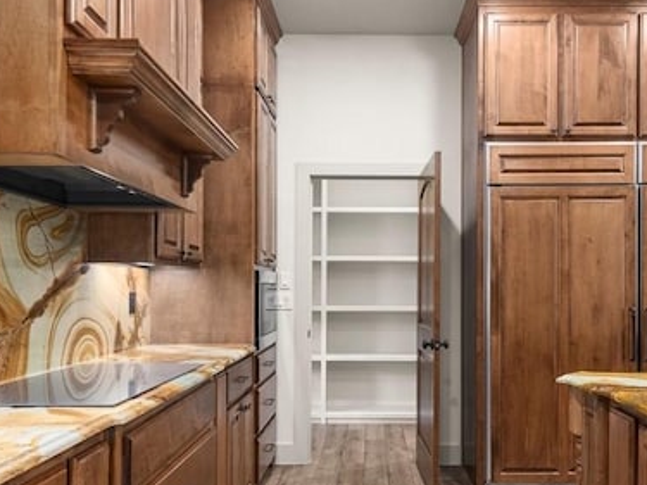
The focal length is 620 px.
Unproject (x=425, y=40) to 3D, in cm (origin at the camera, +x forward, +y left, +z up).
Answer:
(451, -73, 143)

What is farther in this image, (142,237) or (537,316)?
(537,316)

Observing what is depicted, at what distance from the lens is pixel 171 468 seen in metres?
2.01

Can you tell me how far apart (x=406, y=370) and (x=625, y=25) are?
3366mm

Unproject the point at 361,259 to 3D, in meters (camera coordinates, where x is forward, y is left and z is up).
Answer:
(5.63, -0.35, -0.16)

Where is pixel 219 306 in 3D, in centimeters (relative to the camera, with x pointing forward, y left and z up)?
(349, 57, -36)

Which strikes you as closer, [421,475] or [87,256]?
[87,256]

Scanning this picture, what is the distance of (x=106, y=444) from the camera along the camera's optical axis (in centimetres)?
157

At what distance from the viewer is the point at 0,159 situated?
63.8 inches

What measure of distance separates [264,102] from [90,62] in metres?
2.30

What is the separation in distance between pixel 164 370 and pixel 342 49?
2.92 meters

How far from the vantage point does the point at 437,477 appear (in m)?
3.40

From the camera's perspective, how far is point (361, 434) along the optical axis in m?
5.17

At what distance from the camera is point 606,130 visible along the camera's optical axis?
3.66m

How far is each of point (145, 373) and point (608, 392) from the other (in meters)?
1.61

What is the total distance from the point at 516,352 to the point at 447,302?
2.76ft

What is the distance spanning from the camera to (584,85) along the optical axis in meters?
3.70

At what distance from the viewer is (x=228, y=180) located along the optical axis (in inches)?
142

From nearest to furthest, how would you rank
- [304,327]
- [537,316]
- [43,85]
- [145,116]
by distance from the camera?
[43,85] < [145,116] < [537,316] < [304,327]

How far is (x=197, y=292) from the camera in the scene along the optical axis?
3517 millimetres

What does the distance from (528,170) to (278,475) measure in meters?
2.50

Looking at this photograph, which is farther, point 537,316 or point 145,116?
point 537,316

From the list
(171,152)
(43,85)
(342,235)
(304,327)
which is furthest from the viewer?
(342,235)
